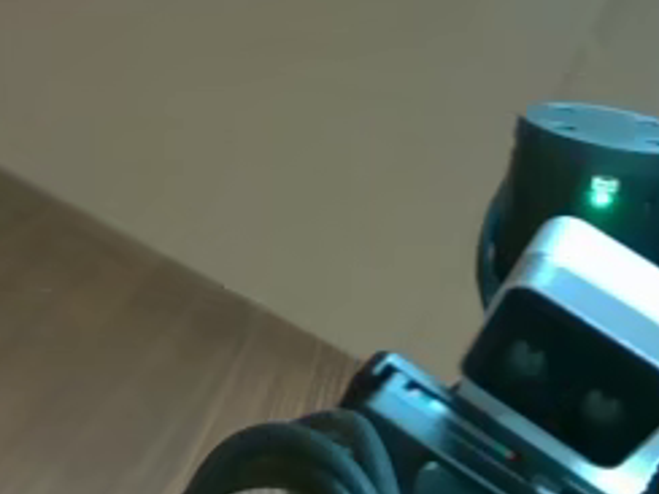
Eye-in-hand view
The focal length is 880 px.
Is the spot at pixel (1, 373) nearer the camera than the spot at pixel (646, 419), or is it the reverse?
=> The spot at pixel (646, 419).
Next, the distance between the spot at pixel (120, 198) and the spot at pixel (652, 244). Report lengths in cm.
=> 72.3 cm.
how far the spot at pixel (1, 373) from the spot at pixel (460, 225)
Report lengths in cm.
=> 42.5 cm.
Is the spot at pixel (120, 198) at less than 40 cm from the camera? Write 1 for yes and 0 for no.
=> 0
Of the spot at pixel (652, 244) and the spot at pixel (333, 352), which one is farther from the camera?
=> The spot at pixel (333, 352).
